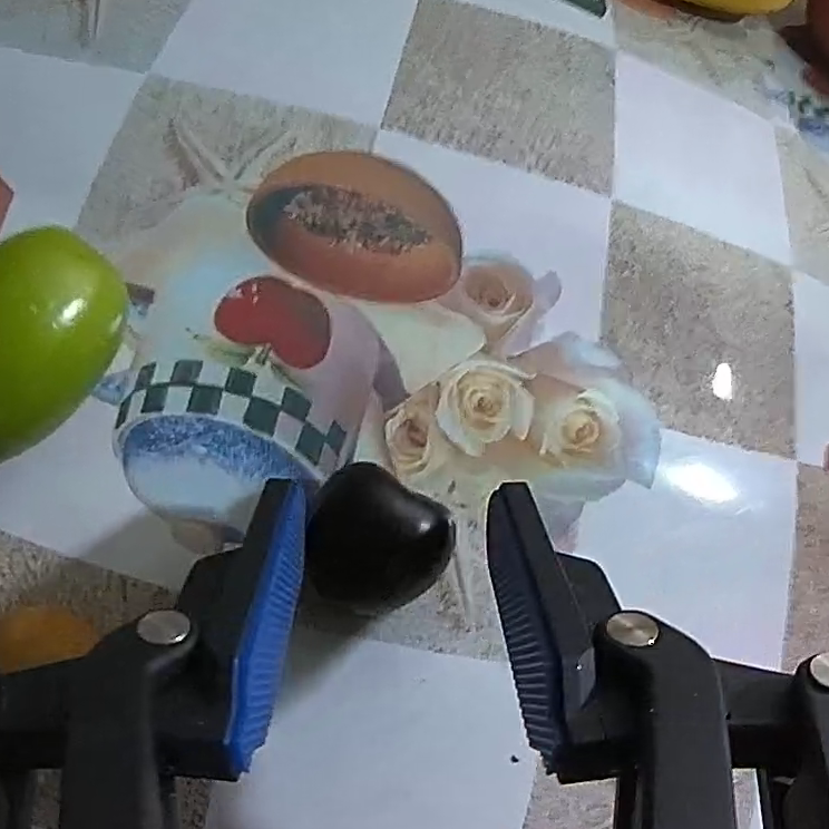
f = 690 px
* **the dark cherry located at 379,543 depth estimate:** 12.0 cm
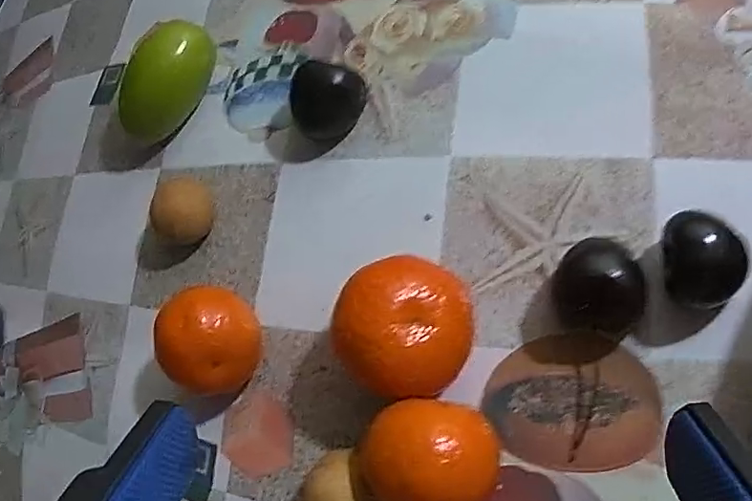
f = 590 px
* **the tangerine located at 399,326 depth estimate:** 15.1 cm
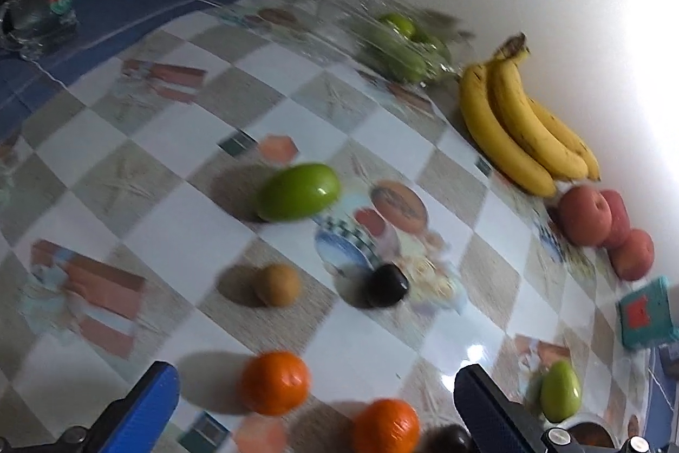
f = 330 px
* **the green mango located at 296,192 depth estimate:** 20.0 cm
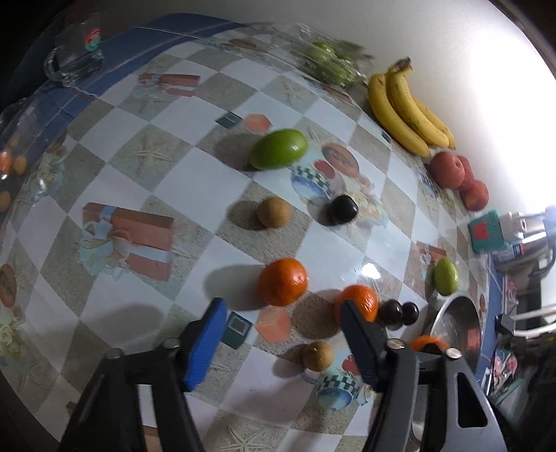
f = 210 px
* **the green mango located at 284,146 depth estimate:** 17.1 cm
